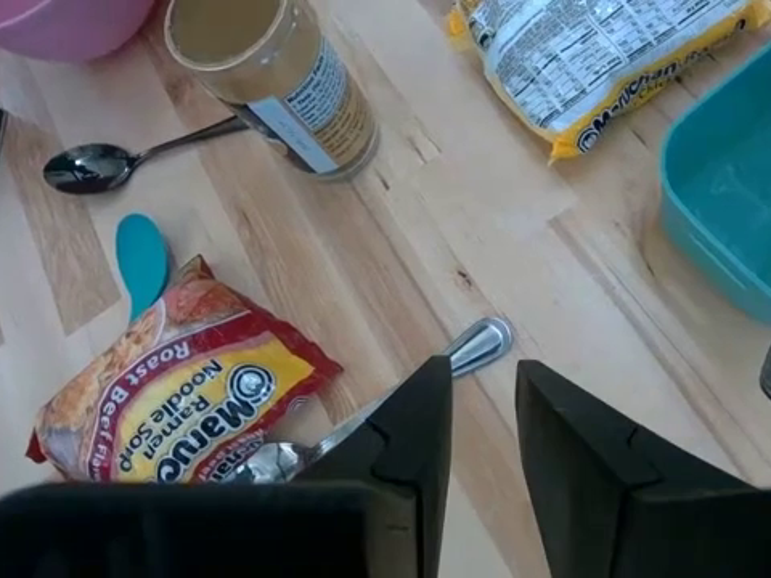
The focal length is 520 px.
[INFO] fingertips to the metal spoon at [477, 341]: 15.8 cm.
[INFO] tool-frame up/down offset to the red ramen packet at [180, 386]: 7.7 cm down.
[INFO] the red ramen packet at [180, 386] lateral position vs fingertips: 13.7 cm to the left.
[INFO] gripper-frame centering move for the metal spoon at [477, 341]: 1.0 cm to the right, 6.2 cm down.
